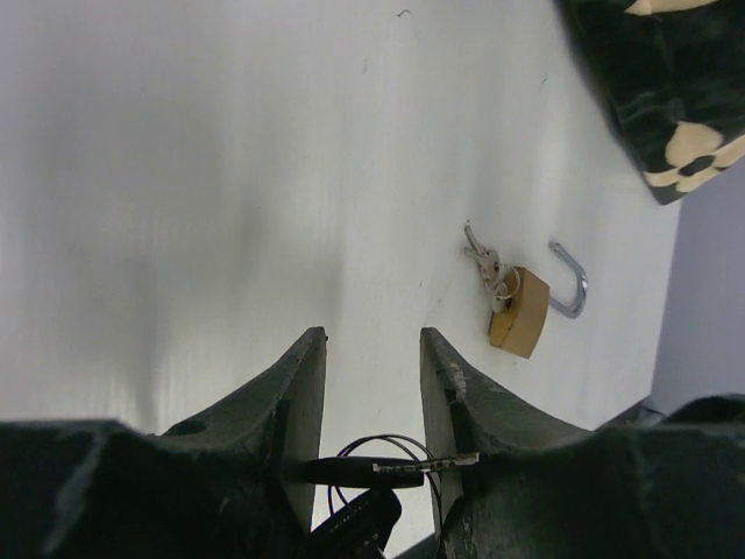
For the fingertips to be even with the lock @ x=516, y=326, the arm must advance 86 mm.
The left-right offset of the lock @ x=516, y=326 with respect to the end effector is 94 mm to the right.
